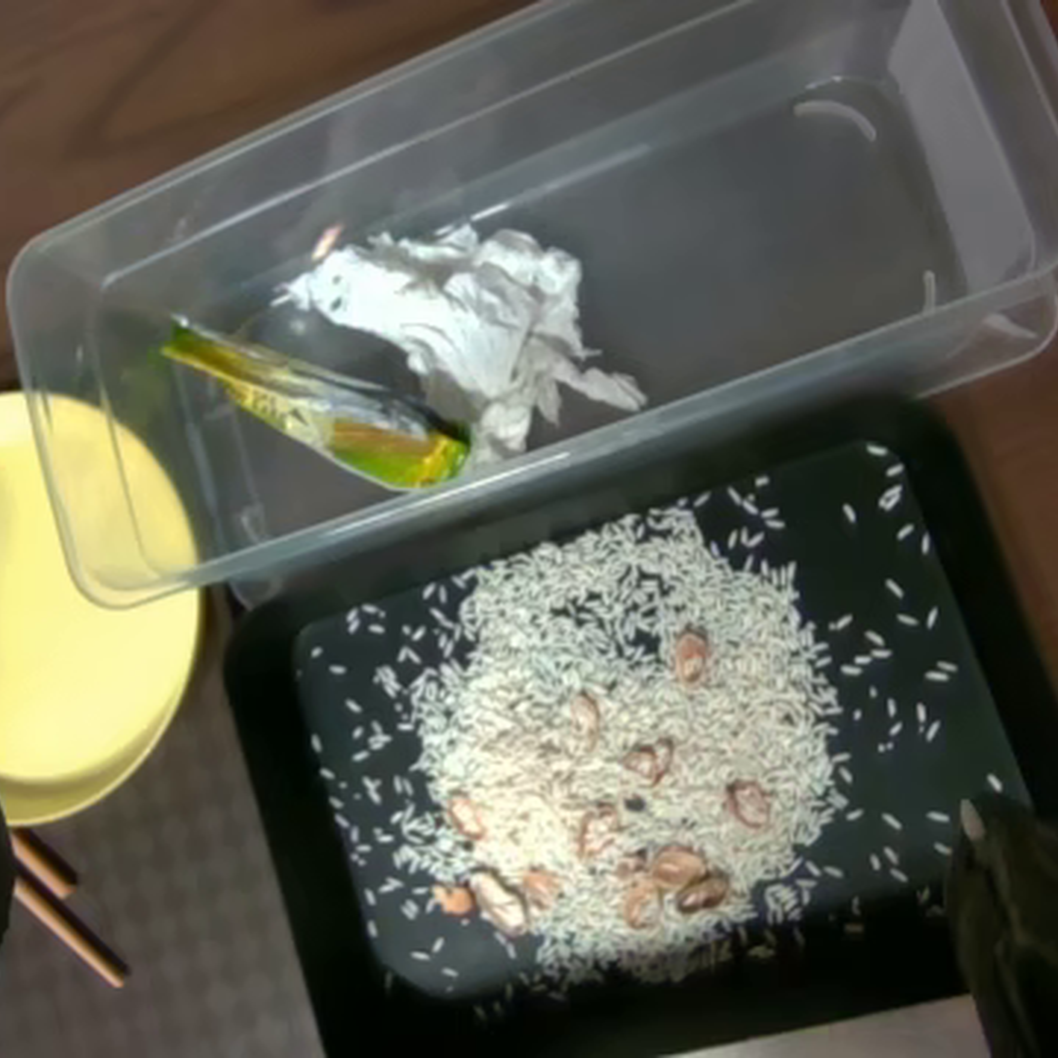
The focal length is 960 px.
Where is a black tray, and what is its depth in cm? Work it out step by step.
Position in the image: (818, 465)
Edge pixels: (276, 869), (1036, 663)
Size in pixels = √((1036 - 276)² + (869 - 663)²) = 787 px
Physical size ≈ 28.5 cm
Depth = focal length × physical size / size in pixels = 960 × 28.5 / 787 = 34.8 cm
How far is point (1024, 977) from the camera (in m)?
0.085
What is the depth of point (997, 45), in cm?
32.2
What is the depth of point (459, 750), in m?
0.373
